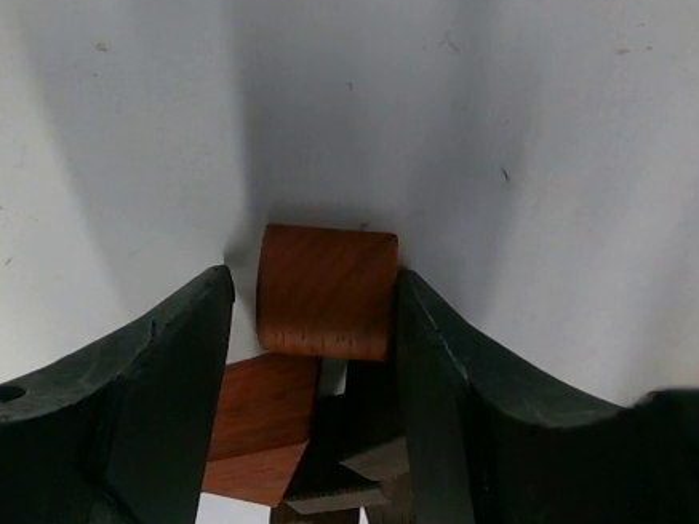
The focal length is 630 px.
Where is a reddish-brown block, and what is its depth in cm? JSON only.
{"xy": [325, 289], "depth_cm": 13.2}
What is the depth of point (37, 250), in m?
0.157
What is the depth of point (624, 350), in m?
0.156
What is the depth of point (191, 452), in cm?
10.7
